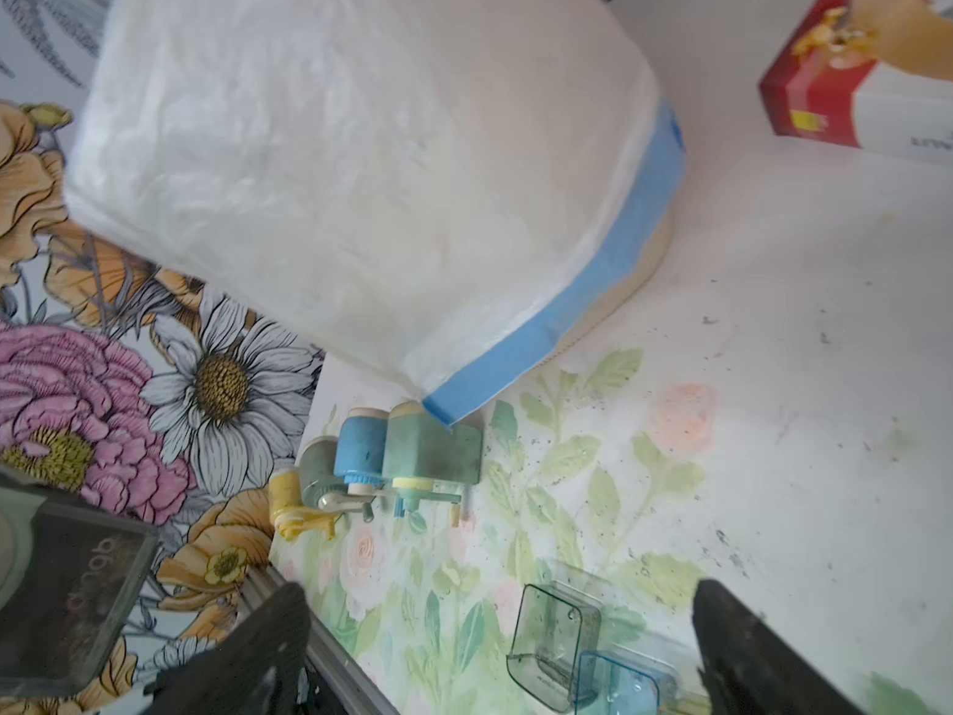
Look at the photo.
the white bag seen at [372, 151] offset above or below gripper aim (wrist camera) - up 3.3 inches
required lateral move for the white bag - left
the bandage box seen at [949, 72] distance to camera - 7.4 inches
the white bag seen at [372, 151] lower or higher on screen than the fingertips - higher
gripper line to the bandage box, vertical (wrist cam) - up 4.5 inches
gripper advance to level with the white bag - 4.4 inches
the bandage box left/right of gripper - right
